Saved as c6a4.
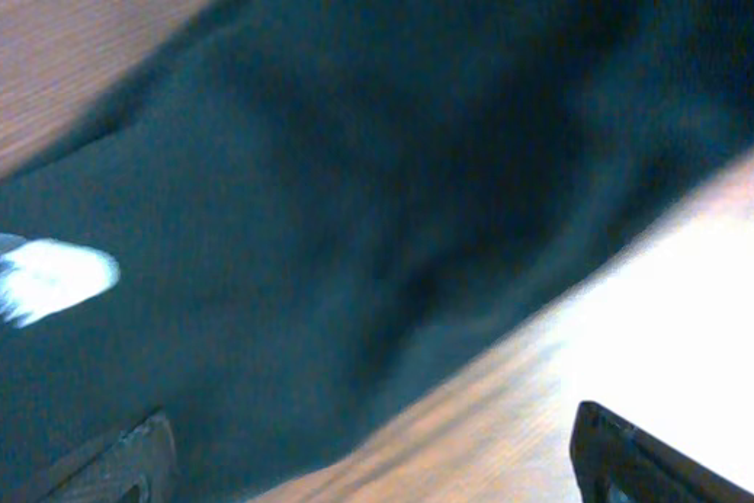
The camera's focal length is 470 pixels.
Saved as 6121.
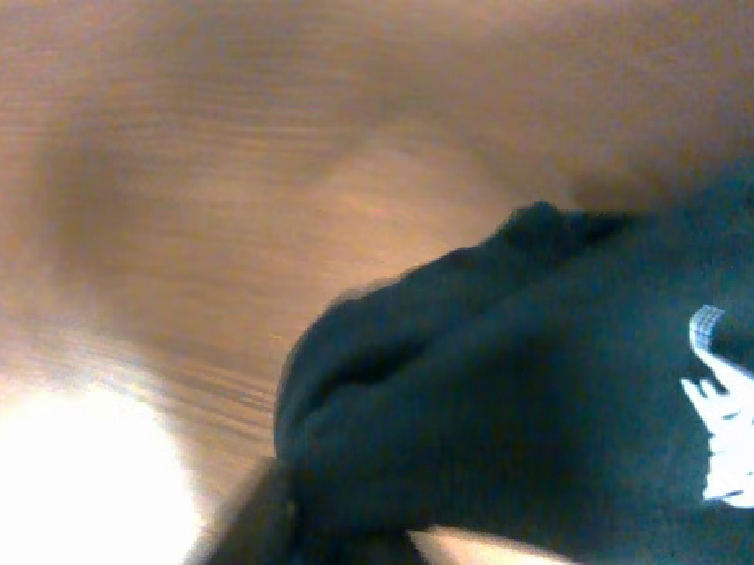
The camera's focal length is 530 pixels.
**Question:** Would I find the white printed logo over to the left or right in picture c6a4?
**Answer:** left

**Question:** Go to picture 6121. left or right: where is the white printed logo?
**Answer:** right

